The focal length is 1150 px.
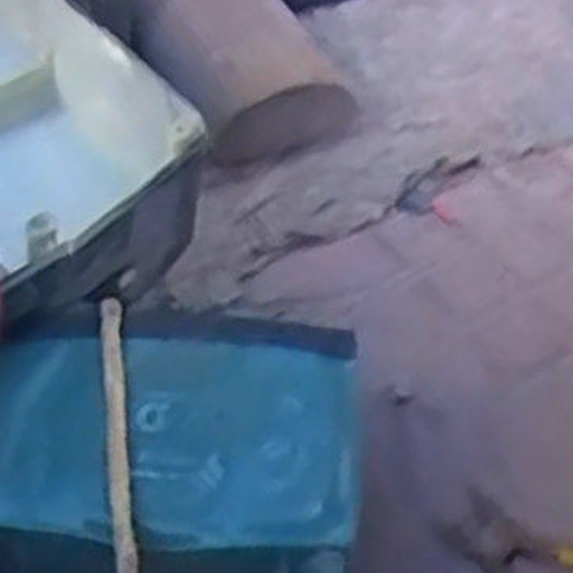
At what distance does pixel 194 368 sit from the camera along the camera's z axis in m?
0.498

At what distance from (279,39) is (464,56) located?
14.4cm

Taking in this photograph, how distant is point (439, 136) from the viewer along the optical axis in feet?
2.447

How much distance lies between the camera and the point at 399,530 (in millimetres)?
563

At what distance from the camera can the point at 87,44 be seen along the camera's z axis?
58.8 cm

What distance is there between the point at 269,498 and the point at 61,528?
8.0 centimetres

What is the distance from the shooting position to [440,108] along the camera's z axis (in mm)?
755

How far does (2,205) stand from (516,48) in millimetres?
385

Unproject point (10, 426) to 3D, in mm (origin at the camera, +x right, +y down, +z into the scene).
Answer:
(-110, 55, 485)

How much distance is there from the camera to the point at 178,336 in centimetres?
51.3

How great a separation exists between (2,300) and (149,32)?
0.293m

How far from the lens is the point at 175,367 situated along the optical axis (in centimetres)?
49.7

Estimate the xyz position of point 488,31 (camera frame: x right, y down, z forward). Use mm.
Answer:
(145, -183, 805)

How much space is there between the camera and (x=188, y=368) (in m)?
0.498

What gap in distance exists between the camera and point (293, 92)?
2.217ft

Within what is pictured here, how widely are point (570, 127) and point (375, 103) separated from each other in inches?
5.80

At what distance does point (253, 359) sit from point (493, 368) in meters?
0.191

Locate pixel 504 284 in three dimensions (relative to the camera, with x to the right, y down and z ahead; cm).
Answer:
(13.2, -0.1, 68.9)
